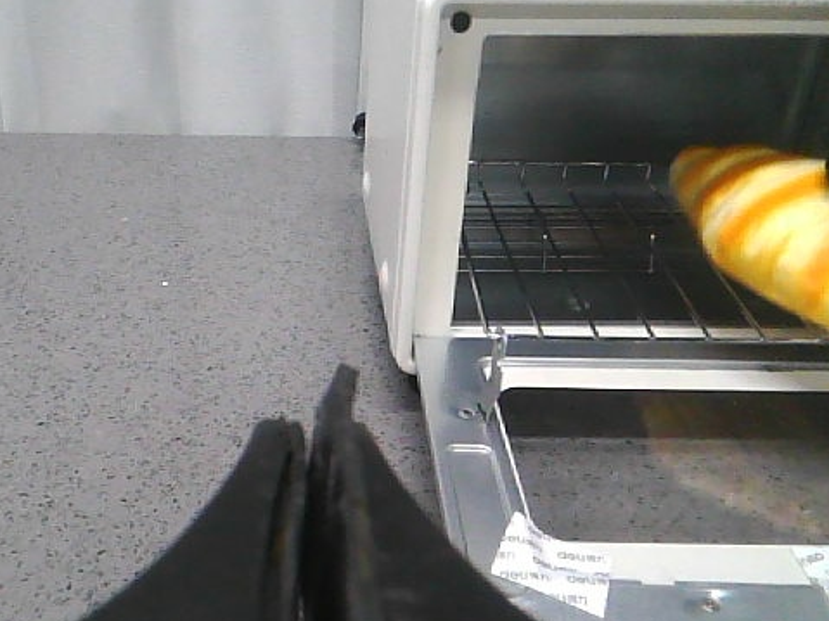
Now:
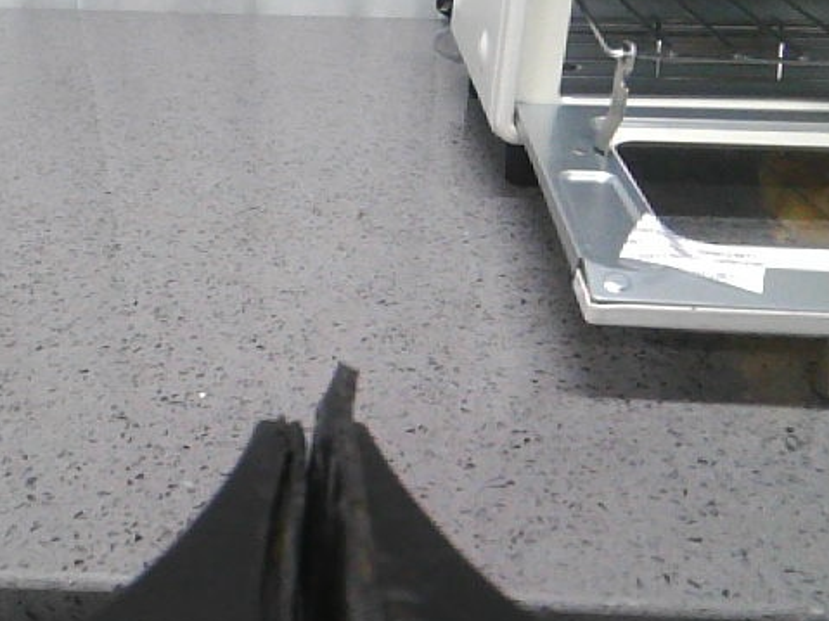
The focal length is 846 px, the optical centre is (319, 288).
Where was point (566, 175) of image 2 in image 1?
[451, 448]
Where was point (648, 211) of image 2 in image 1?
[519, 506]
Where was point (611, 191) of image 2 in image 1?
[490, 472]
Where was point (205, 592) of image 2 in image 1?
on the gripper
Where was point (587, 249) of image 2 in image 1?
hidden
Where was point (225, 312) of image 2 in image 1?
hidden
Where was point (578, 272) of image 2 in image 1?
hidden
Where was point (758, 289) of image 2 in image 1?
[601, 613]
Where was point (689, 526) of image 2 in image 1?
out of view
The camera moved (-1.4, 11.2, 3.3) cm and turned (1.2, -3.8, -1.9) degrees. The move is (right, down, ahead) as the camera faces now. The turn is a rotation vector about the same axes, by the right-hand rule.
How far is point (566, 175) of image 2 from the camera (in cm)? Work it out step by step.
In image 1: (451, 448)
Lens distortion: small
With the camera's turn undone = (451, 448) rotated by (-1.2, 3.8, 1.9) degrees = (504, 474)
Disparity in y = 474 − 175 = 299 px
Pixels from centre = 474 − 288 = 186 px
Depth = (focal length × move down − pixels from centre × move ahead) ÷ disparity = (846 × 11.2 − 186 × 3.3) ÷ 299 = (9475.2 − 613.8) ÷ 299 = 8861.4 ÷ 299 = 29.6 cm
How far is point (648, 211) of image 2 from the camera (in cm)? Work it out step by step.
In image 1: (519, 506)
Lens distortion: small
With the camera's turn undone = (519, 506) rotated by (-1.2, 3.8, 1.9) degrees = (573, 537)
Disparity in y = 537 − 211 = 326 px
Pixels from centre = 537 − 288 = 249 px
Depth = (focal length × move down − pixels from centre × move ahead) ÷ disparity = (846 × 11.2 − 249 × 3.3) ÷ 326 = (9475.2 − 821.7) ÷ 326 = 8653.5 ÷ 326 = 26.5 cm
